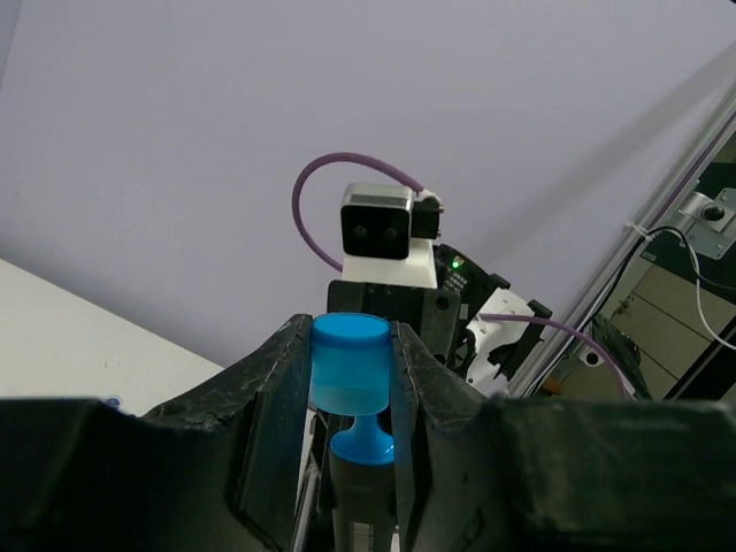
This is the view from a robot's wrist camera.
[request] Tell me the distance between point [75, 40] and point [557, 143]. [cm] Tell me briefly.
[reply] A string stretched from point [75, 40] to point [557, 143] would measure 76.1 centimeters.
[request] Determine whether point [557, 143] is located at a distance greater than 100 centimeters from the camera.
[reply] nope
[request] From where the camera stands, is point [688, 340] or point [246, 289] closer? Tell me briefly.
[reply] Of point [688, 340] and point [246, 289], the one in front from the camera's view is point [246, 289].
